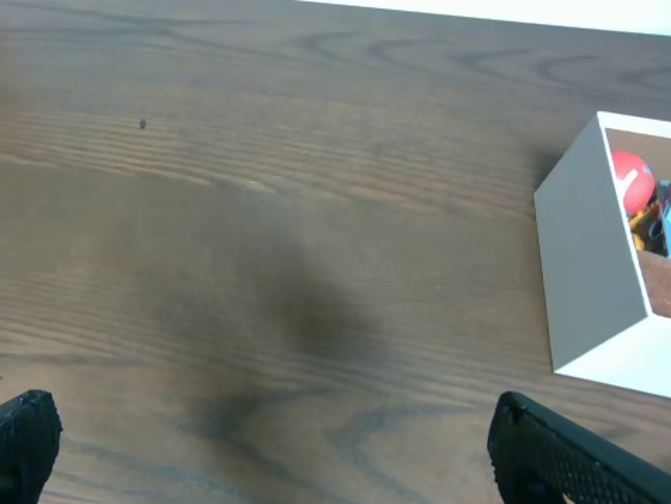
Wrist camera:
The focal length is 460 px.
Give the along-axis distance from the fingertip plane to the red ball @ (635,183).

0.271 m

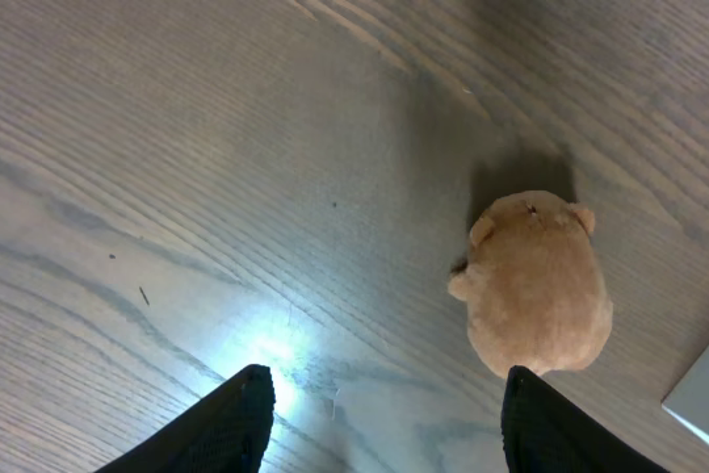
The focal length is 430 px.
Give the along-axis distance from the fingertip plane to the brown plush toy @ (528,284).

0.116 m

